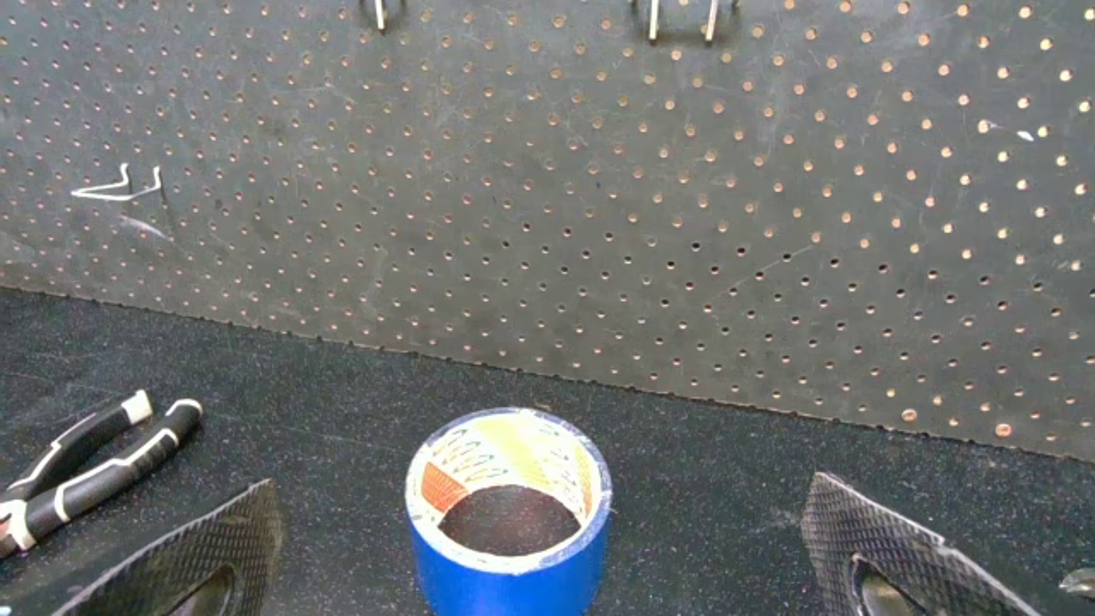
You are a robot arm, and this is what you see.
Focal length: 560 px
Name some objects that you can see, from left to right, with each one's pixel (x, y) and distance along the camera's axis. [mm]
- black handled pliers: [41, 500], 271 mm
- blue tape roll: [532, 447], 287 mm
- black pegboard: [871, 213], 300 mm

